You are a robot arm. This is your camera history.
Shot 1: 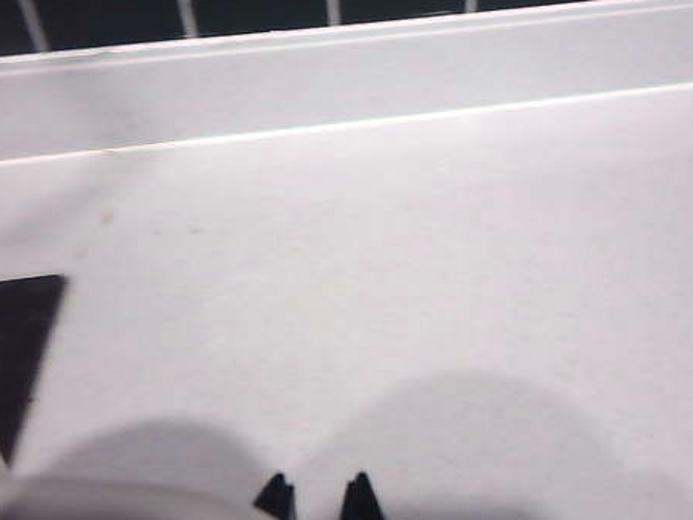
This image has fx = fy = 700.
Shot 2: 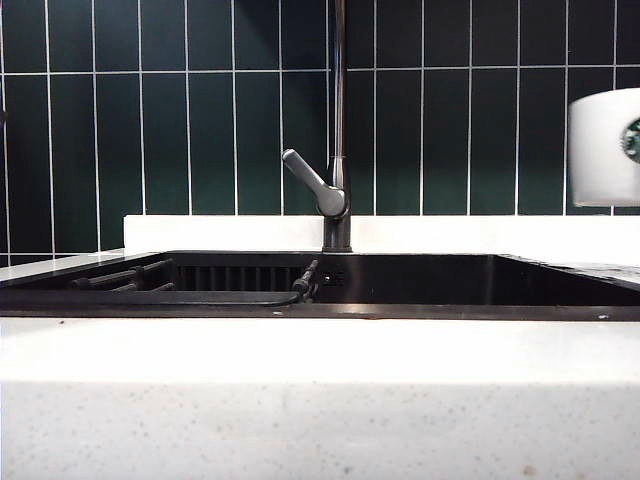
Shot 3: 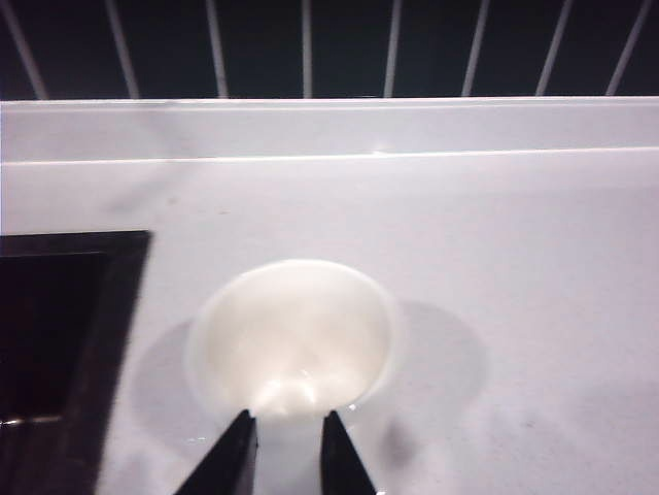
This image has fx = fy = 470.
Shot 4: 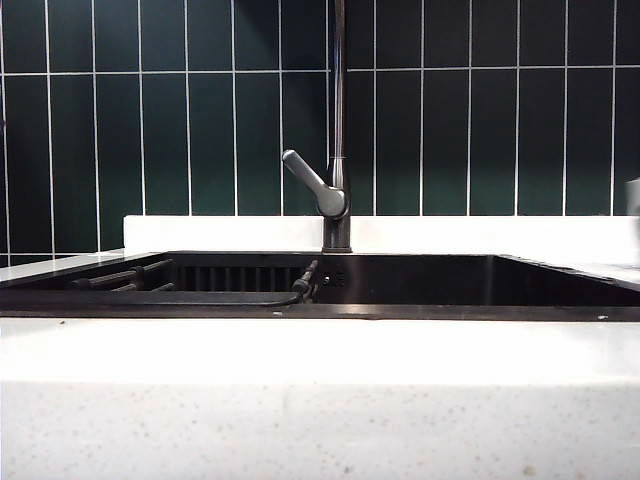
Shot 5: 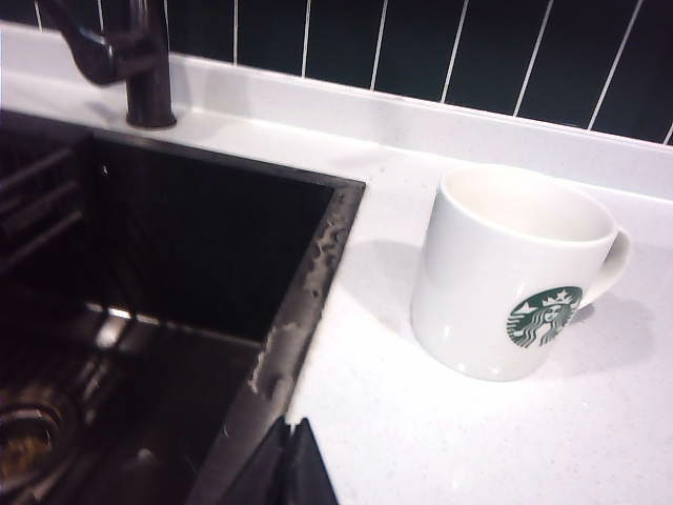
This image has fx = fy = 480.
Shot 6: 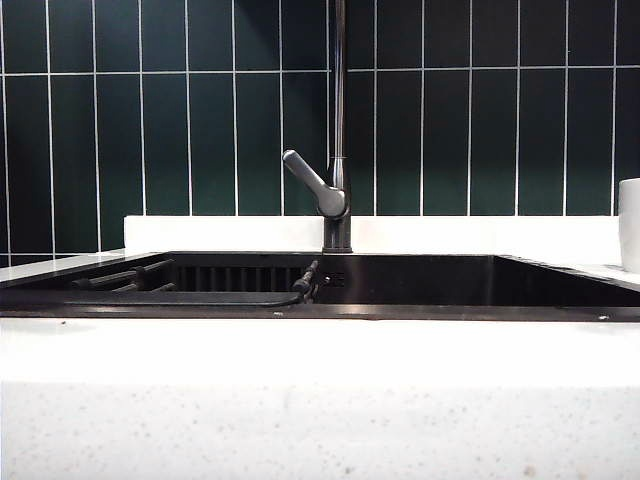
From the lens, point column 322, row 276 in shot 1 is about 12 inches away.
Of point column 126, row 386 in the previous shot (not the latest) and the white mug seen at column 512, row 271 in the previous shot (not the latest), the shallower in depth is the white mug seen at column 512, row 271 in the previous shot (not the latest).
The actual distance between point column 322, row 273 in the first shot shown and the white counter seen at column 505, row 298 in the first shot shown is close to 3 inches.
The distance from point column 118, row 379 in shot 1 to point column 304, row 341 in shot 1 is 3 inches.
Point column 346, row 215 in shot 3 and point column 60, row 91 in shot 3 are 11 inches apart.
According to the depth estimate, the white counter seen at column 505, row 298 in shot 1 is 11 inches from the camera.
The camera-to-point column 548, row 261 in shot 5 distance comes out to 8 inches.
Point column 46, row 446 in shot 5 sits 16 inches from the camera.
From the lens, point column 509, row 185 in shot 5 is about 11 inches away.
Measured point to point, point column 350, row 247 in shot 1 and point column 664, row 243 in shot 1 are 6 inches apart.
